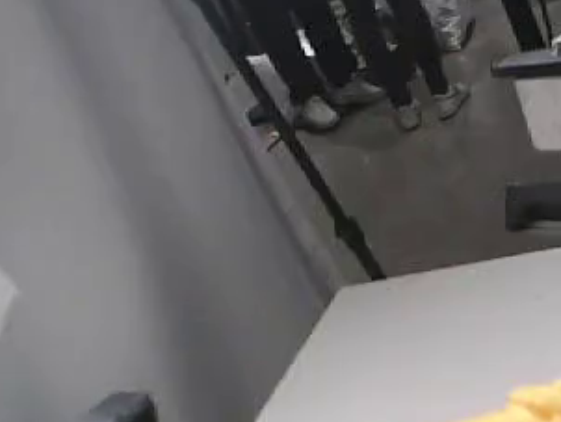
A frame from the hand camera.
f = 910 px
camera distance: pixel column 28, row 177 less than pixel column 199, row 4? Write 1 for yes and 0 for no.
=> 1
What's the distance to pixel column 223, row 411 from the camera position in cm?
=> Roughly 111.0 centimeters from the viewpoint.
Check whether the distance from the camera to pixel column 437, row 409 is below 50 centimeters. Write 1 for yes and 0 for no.
=> 0
What is the distance between the camera and pixel column 134, row 222 in cm?
=> 103.0 centimeters, roughly.
What is the depth value of pixel column 88, row 32 in cm?
=> Around 100.0 centimeters.
What's the z-distance of pixel column 156, row 79 from the camera in cm?
=> Close to 105.6 centimeters.
